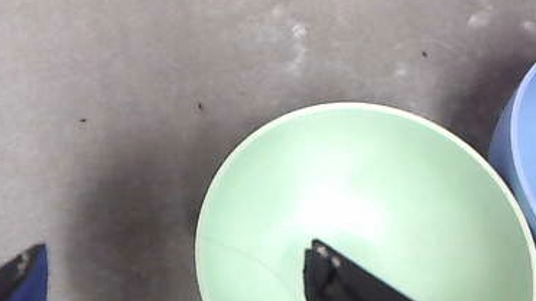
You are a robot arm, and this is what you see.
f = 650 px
Projected onto the approach axis, the distance from the fingertips to the green bowl @ (363, 230) comes to 0.209 metres.
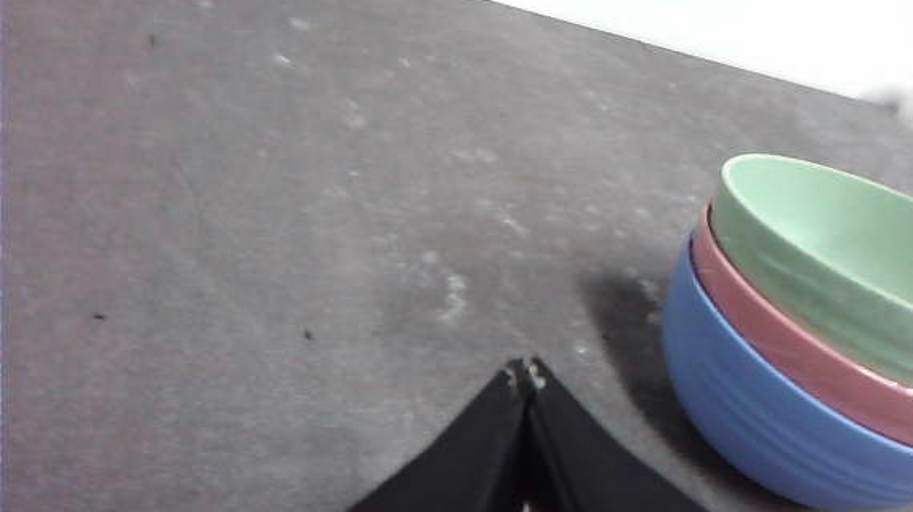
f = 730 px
Projected onto the approach axis, the distance from the fingertips to the green bowl @ (873, 260) comes to 0.218 metres.
